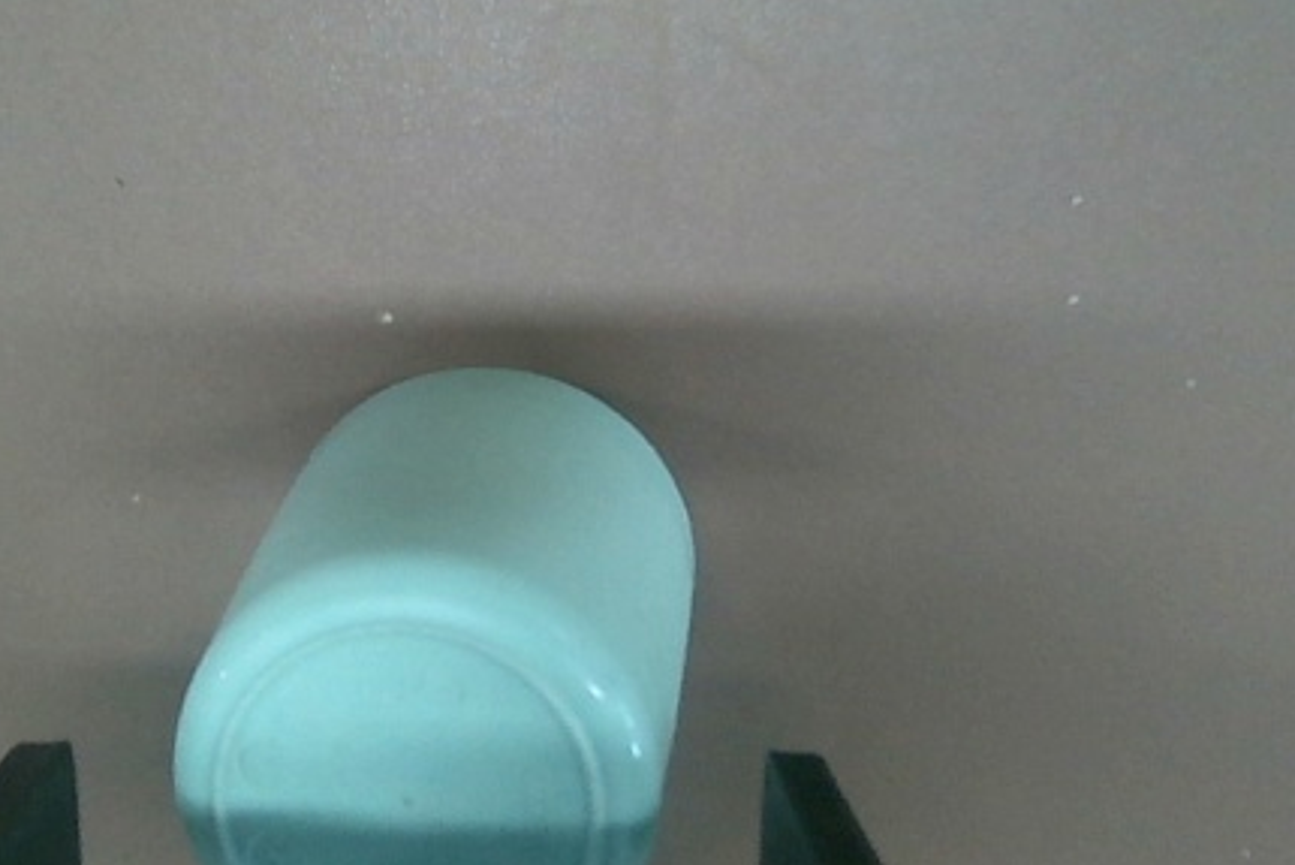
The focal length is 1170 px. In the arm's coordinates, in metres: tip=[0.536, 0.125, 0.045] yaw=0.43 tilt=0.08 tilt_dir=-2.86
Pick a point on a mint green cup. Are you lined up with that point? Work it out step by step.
Mint green cup: at (423, 745)
Spot straight below the gripper: (430, 781)
Offset right in the picture: about 0.005 m
Offset up in the picture: about 0.022 m
Picture right, in the arm's axes = (cos(yaw), sin(yaw)) = (cos(0.43), sin(0.43)) = (0.909, 0.417)
Picture up, in the arm's axes = (-sin(yaw), cos(yaw)) = (-0.417, 0.909)
Move = offset right * picture right + offset up * picture up = 0.005 * (0.909, 0.417) + 0.022 * (-0.417, 0.909) = (-0.005, 0.022) m
Target = tip + move = (0.536, 0.125) + (-0.005, 0.022) = (0.531, 0.147) m
Distance to move = sqrt((-0.005)^2 + 0.022^2) = 0.023 m
Lined up (within 0.02 m)? 0.023 >= 0.02, so no
